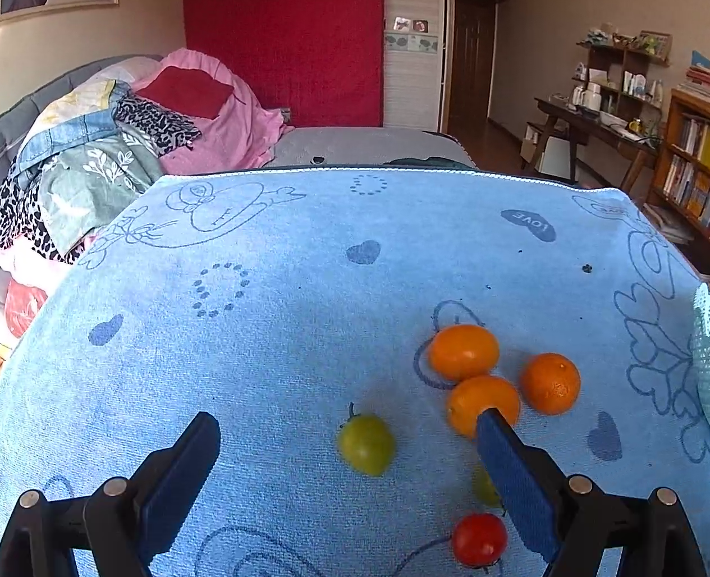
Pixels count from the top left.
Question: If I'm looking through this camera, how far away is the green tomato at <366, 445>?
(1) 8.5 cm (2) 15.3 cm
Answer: (2) 15.3 cm

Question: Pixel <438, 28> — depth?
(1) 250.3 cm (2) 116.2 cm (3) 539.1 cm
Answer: (1) 250.3 cm

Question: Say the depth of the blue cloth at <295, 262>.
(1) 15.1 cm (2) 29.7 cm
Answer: (2) 29.7 cm

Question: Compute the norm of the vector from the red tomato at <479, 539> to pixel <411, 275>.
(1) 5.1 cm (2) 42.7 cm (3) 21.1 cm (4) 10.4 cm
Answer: (3) 21.1 cm

